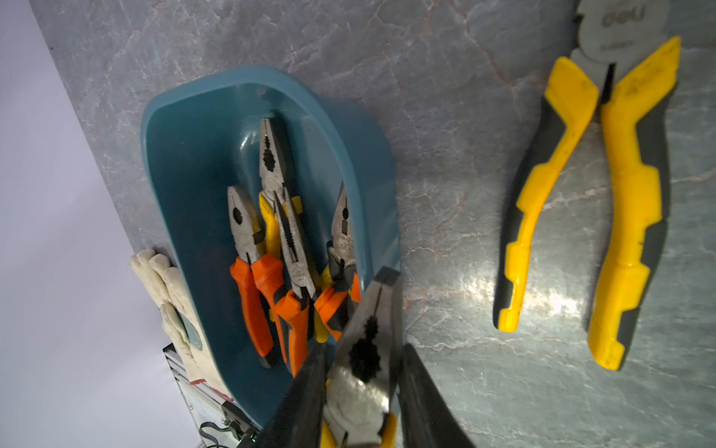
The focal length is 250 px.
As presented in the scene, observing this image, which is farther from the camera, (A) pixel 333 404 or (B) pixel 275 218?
(B) pixel 275 218

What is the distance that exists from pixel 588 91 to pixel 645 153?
0.03 meters

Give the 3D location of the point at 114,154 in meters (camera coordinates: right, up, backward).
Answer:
(-0.341, 0.081, -0.347)

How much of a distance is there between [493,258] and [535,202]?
4.2 centimetres

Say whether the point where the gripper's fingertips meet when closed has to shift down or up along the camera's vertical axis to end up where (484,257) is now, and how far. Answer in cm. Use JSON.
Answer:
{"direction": "up", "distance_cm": 3.0}

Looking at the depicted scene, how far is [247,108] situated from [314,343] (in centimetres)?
18.8

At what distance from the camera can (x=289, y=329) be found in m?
0.20

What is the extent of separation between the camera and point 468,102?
0.399 feet

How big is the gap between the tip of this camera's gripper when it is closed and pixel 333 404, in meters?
0.02

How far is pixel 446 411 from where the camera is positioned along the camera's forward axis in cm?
6.4

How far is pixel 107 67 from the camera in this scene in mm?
280

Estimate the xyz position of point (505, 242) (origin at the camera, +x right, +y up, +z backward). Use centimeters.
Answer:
(6.9, -1.1, -11.9)

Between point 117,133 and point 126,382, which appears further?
point 126,382

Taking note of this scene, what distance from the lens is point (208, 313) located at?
0.21 m

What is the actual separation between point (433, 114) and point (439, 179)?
3.2cm

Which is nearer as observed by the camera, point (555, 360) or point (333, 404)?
point (333, 404)

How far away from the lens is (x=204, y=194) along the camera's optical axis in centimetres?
19.3

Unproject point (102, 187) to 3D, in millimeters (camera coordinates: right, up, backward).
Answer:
(-438, 48, -425)

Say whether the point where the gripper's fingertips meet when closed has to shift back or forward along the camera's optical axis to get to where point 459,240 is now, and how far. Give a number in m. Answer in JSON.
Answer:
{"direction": "forward", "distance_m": 0.050}

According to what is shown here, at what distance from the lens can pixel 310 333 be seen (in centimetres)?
21.5

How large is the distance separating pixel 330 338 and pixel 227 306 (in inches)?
3.75

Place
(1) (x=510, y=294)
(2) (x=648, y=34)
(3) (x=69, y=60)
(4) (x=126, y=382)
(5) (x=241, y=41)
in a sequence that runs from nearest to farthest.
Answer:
(2) (x=648, y=34), (1) (x=510, y=294), (5) (x=241, y=41), (3) (x=69, y=60), (4) (x=126, y=382)

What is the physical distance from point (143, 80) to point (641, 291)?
39.7cm

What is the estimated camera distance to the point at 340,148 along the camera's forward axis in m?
0.09

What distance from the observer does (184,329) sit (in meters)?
0.41

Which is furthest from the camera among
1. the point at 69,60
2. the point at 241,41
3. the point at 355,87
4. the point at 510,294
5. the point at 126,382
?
the point at 126,382

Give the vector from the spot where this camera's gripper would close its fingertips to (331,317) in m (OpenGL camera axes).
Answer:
(-0.020, -0.012, -0.076)
